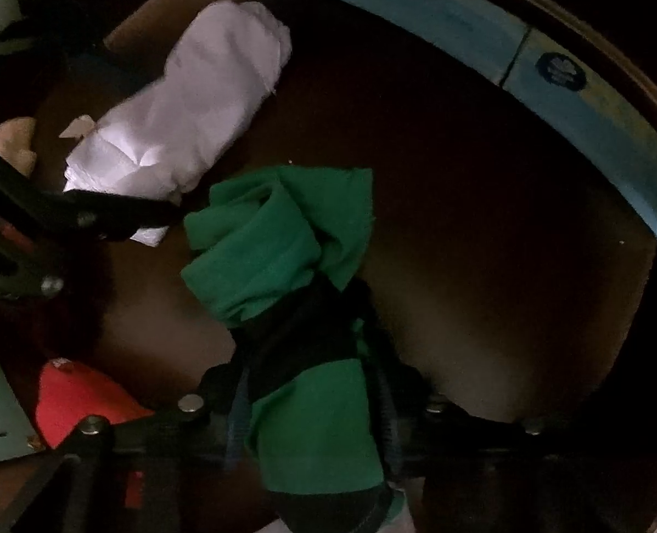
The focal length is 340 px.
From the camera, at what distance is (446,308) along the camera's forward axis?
14.9 cm

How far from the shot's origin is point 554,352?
0.459ft

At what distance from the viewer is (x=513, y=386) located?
140 mm

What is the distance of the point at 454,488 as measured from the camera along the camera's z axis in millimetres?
52
